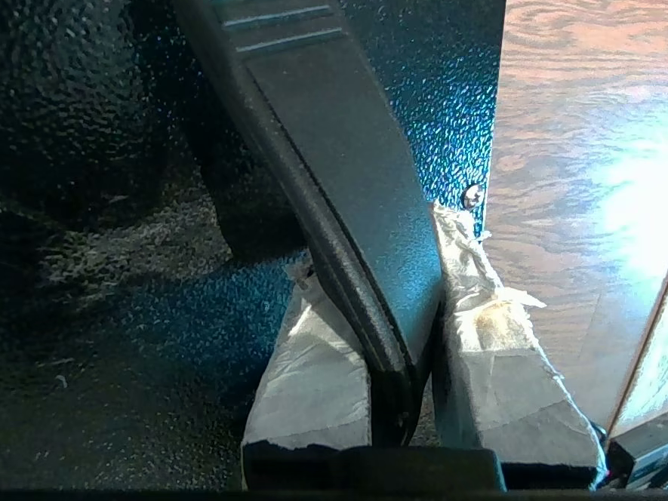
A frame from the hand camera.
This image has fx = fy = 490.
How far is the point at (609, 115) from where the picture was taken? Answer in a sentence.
The point at (609, 115) has a depth from the camera of 19.6 inches.

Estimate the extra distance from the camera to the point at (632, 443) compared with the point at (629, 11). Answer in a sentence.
The depth of the point at (632, 443) minus the depth of the point at (629, 11) comes out to 13.9 inches.

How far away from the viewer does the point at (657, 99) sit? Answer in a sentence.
The depth of the point at (657, 99) is 20.2 inches.

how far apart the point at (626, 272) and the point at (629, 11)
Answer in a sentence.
A straight line from the point at (626, 272) to the point at (629, 11) would be 12.6 inches long.

